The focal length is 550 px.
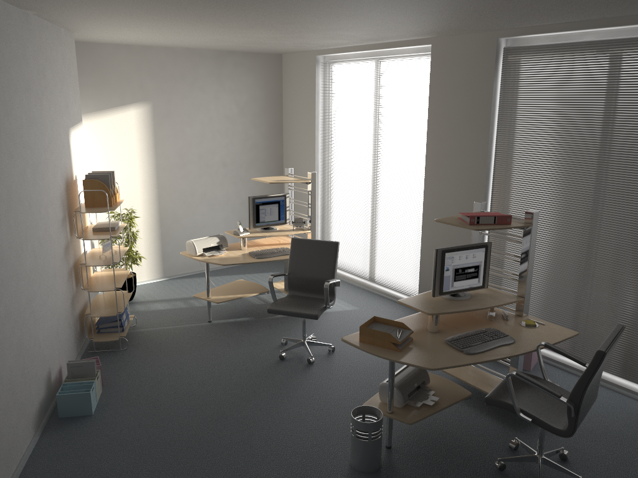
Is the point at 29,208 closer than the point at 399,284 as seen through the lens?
Yes

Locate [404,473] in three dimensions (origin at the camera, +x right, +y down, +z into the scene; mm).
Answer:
(560, 1532, 3609)

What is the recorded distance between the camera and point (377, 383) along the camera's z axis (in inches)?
187

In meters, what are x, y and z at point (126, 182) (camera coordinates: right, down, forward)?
(-2.41, -0.70, 6.89)

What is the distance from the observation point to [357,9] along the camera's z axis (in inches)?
154

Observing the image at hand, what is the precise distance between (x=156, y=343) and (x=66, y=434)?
1552mm

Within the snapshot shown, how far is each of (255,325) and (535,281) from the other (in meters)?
2.88

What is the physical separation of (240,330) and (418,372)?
2.34 metres

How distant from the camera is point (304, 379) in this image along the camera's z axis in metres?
4.81

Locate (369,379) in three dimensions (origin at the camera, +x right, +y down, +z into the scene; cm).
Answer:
(44, 123, 482)

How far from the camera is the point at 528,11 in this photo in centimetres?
397

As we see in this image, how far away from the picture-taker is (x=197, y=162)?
741 centimetres

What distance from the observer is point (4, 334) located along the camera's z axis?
3491 millimetres

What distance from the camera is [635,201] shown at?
439 cm

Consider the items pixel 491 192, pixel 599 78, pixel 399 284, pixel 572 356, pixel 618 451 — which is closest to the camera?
pixel 572 356

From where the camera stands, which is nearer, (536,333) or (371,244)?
(536,333)

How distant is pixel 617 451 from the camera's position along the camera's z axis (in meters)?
3.85

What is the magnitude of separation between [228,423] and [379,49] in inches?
173

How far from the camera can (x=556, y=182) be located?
16.1 feet

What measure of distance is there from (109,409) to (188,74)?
4427 millimetres

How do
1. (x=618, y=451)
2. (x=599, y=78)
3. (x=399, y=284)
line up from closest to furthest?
(x=618, y=451) < (x=599, y=78) < (x=399, y=284)

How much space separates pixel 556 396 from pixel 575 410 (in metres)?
0.13

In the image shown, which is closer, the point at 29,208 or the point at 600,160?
the point at 29,208
